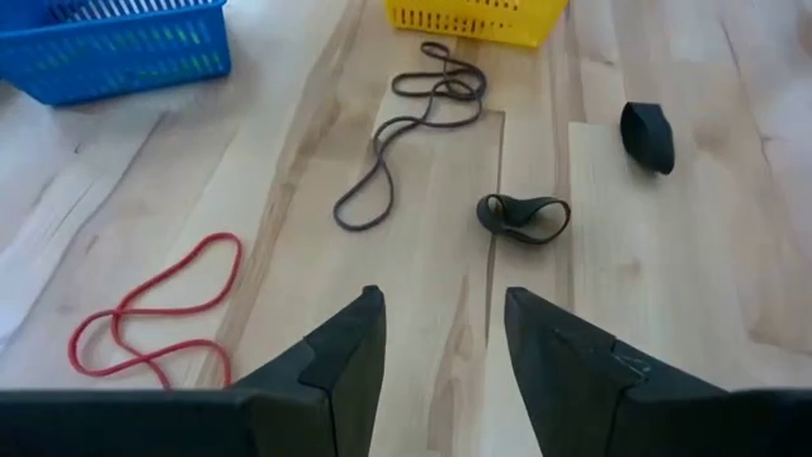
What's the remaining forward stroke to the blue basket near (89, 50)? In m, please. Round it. 0.17 meters or so.
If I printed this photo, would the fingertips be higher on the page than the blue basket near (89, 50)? No.
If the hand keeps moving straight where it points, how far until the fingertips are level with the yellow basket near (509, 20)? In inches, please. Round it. 10 inches in the pointing direction.
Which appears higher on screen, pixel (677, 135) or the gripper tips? In the image, pixel (677, 135) appears higher than the gripper tips.
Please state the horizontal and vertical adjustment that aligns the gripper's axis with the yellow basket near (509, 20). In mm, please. Move 64 millimeters to the right and 100 millimeters up.
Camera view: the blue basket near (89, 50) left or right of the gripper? left
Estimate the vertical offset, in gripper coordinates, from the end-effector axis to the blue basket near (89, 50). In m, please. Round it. The up/down move of the end effector in its own frame that lines it up with the blue basket near (89, 50) is 0.08 meters up.
